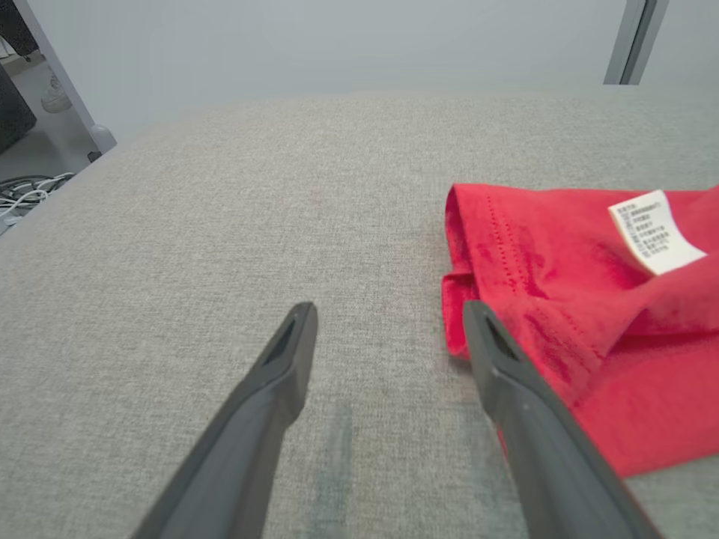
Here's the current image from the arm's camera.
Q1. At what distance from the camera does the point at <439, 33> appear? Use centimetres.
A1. Roughly 58.8 centimetres.

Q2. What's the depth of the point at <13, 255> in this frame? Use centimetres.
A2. Depth: 25.7 centimetres.

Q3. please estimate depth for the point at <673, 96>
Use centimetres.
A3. Roughly 28.9 centimetres.

